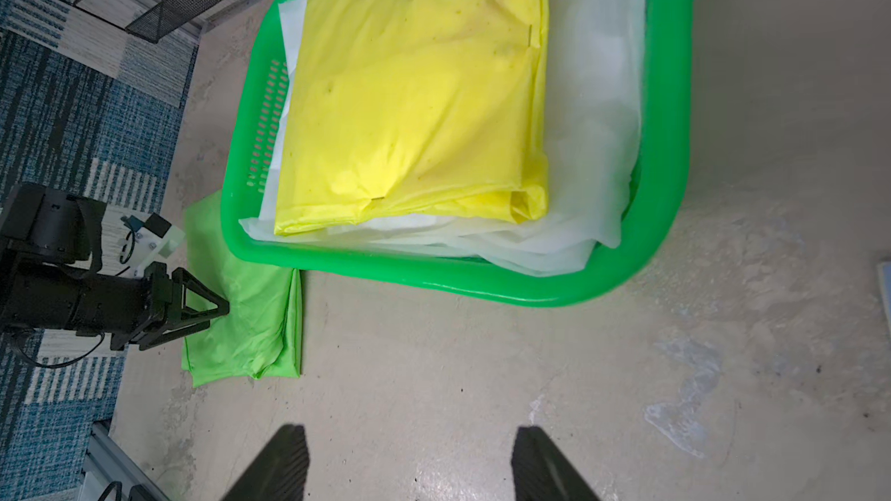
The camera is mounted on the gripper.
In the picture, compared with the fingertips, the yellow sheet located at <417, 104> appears higher.
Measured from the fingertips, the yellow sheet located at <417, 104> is 19 centimeters away.
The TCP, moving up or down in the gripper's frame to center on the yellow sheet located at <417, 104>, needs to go 5 centimeters up.
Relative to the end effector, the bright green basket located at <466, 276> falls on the right.
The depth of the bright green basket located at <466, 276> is 21 centimeters.
